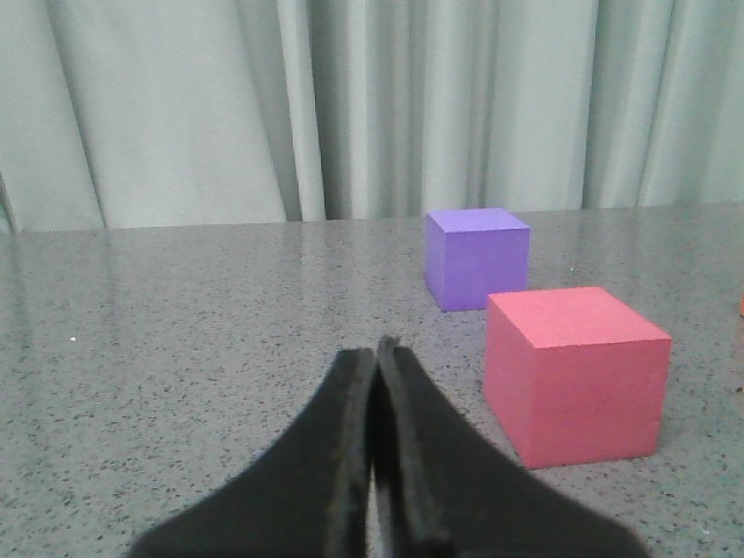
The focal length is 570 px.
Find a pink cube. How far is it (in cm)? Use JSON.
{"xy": [574, 383], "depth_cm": 23.8}
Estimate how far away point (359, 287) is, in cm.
45.3
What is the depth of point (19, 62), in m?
0.56
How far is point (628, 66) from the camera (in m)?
0.64
